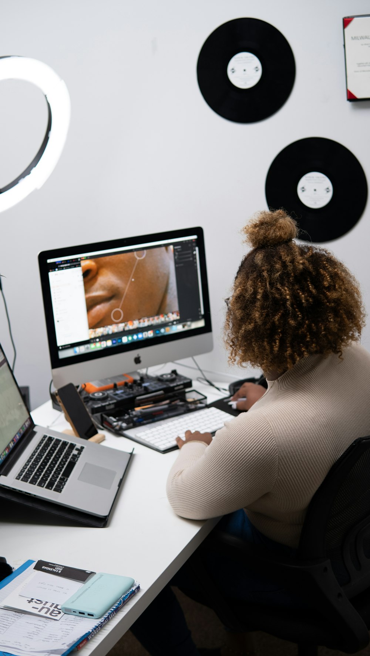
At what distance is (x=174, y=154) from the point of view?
202 cm

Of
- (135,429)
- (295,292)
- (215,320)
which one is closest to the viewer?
(295,292)

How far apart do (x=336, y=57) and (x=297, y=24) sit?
166 mm

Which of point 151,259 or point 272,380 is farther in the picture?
point 151,259

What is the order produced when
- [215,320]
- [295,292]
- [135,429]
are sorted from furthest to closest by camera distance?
1. [215,320]
2. [135,429]
3. [295,292]

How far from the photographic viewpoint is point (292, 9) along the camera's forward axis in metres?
1.83

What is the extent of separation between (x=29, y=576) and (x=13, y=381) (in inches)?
20.6

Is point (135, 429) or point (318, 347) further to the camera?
point (135, 429)

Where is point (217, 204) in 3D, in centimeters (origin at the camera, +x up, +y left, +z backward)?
(45, -12, -203)

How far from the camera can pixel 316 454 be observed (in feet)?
3.14

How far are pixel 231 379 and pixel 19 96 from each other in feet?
4.28

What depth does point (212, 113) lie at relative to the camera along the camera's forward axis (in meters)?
1.96

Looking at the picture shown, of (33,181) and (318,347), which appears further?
(33,181)

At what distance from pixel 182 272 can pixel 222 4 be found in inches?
35.8

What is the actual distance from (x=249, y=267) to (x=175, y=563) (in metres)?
0.56

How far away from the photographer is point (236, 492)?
1001 millimetres

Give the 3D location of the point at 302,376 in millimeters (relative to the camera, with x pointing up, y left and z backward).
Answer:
(-90, -214, -1026)

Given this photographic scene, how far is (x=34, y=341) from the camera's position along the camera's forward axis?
228 cm

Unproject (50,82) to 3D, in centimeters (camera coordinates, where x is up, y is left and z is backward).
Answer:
(88, 49, -202)

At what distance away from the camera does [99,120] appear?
6.69 ft

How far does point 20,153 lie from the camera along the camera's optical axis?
6.89ft

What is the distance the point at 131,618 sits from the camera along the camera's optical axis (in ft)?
2.95

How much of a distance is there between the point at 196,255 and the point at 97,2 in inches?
37.9
